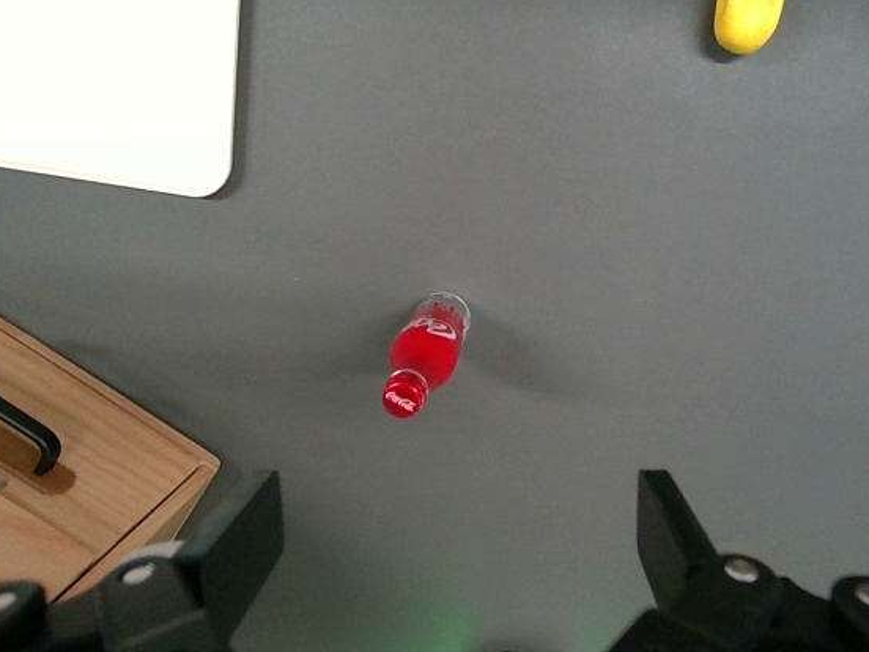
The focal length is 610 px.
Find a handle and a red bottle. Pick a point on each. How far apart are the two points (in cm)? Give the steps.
Handle: at (48, 443), depth: about 48.8 cm
Red bottle: at (428, 344), depth: about 46.1 cm
Difference across the image: about 32.4 cm
Depth difference = 48.8 - 46.1 = 2.7 cm
Distance = sqrt(difference across the image^2 + depth difference^2) = sqrt(32.4^2 + 2.7^2) = 32.5 cm
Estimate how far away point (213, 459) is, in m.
0.631
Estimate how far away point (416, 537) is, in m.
0.647
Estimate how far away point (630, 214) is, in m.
0.558
